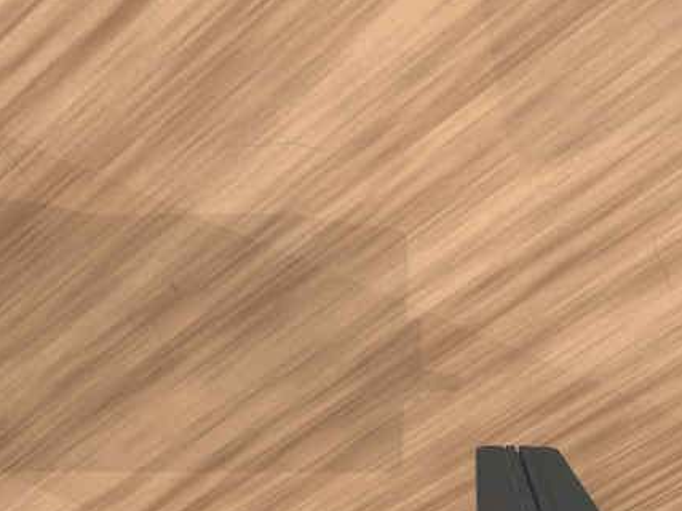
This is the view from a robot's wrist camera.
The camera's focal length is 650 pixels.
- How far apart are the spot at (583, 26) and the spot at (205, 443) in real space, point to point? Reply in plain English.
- Approximately 12.3 cm.
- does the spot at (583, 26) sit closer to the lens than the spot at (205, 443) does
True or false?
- True.
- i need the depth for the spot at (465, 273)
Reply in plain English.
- 14.0 cm from the camera.
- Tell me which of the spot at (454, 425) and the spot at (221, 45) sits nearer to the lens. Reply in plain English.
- The spot at (221, 45) is nearer the lens.
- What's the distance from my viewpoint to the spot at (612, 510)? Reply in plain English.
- 15.9 cm, roughly.
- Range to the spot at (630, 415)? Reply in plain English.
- Close to 15.1 cm.
